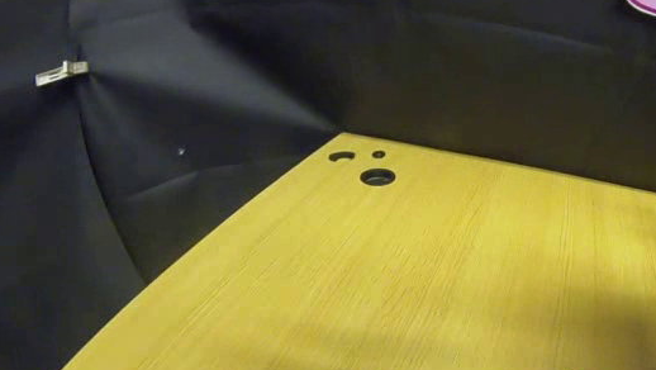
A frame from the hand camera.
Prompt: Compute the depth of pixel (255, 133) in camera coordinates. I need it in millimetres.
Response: 732 millimeters or so.

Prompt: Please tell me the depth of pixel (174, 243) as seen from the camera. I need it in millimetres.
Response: Around 759 millimeters.

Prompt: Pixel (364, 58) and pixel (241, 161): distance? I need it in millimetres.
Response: Just about 316 millimeters.

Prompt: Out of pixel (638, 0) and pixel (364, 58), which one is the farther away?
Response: Pixel (364, 58) is deeper.

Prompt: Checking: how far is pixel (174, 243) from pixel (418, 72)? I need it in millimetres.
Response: Estimated: 568 millimeters.

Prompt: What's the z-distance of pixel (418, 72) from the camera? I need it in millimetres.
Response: Roughly 565 millimeters from the viewpoint.

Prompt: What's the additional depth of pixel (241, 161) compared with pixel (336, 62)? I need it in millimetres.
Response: 142 millimeters, approximately.

